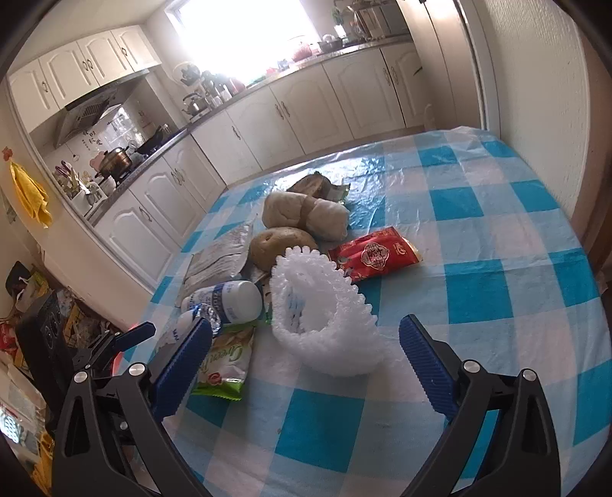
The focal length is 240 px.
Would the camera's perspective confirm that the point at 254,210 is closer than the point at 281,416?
No

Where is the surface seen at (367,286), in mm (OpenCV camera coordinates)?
(52, 29, 199)

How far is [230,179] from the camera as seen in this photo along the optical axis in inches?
79.85

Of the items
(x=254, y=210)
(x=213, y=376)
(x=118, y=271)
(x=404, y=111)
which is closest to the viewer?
(x=213, y=376)

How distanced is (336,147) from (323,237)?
1.649 meters

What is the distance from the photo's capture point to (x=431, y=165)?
27.7 centimetres

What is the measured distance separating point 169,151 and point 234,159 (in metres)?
0.584

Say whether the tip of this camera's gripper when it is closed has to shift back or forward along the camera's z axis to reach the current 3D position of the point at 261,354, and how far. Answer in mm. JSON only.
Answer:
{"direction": "forward", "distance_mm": 64}

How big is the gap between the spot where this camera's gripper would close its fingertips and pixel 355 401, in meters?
0.073

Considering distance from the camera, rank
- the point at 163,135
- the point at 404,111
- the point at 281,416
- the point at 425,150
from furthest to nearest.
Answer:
the point at 163,135 → the point at 404,111 → the point at 425,150 → the point at 281,416

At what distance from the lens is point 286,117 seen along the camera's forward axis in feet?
5.023

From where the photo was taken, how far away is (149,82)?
1.429 metres

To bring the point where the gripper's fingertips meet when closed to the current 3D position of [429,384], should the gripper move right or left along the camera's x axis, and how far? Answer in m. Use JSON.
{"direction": "right", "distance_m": 0.048}

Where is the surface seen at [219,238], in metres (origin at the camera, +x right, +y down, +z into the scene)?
(-0.119, -0.020, 0.303)

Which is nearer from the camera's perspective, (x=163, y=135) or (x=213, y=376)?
(x=213, y=376)

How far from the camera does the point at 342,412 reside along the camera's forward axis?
0.134 m

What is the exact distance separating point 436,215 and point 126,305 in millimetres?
1249

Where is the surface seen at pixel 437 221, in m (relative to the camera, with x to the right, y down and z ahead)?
(0.131, -0.032, 0.212)

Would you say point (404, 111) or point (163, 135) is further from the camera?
point (163, 135)

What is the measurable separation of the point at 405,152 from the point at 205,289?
34.0cm

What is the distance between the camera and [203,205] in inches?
70.72

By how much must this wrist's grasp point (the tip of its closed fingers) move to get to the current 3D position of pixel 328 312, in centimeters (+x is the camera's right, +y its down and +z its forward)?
(1.1, -0.2, 0.6)

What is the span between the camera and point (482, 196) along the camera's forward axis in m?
0.205

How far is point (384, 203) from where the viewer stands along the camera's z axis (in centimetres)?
26.4

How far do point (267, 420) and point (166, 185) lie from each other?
1.763 meters

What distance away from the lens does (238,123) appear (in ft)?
5.238

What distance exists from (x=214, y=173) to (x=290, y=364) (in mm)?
2127
